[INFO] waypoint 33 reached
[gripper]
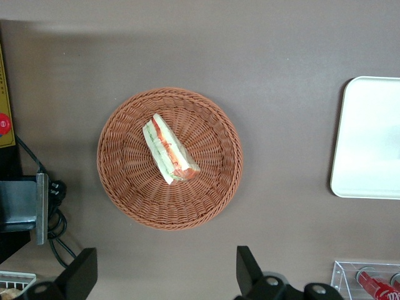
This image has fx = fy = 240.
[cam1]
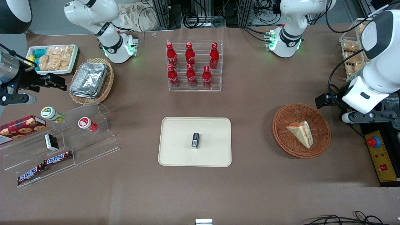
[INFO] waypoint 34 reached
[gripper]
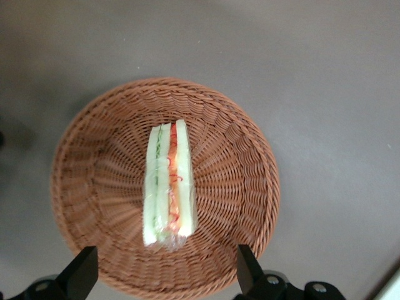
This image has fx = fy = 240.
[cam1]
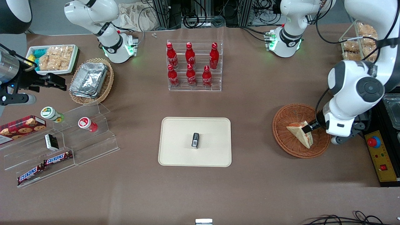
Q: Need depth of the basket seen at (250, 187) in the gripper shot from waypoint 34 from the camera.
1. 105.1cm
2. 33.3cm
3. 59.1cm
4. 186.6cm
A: 2. 33.3cm
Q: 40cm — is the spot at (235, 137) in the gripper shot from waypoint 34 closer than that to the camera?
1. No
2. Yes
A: 2. Yes
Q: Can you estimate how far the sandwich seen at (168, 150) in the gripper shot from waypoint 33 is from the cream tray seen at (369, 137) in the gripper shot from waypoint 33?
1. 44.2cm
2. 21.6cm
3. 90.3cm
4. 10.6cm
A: 1. 44.2cm
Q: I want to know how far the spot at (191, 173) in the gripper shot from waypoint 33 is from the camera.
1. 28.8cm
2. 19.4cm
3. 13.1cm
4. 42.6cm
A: 4. 42.6cm
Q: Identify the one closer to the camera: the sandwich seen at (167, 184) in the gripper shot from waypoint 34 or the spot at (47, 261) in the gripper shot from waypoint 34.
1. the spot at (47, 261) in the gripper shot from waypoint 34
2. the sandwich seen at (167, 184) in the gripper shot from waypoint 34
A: 2. the sandwich seen at (167, 184) in the gripper shot from waypoint 34
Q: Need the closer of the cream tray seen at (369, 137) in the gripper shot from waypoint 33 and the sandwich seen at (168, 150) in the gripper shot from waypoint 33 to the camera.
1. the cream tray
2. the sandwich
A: 2. the sandwich
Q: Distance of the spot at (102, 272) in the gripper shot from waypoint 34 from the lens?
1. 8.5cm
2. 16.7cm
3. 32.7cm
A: 3. 32.7cm
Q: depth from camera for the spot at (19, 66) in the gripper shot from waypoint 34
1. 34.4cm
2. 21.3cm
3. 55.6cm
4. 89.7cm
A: 1. 34.4cm
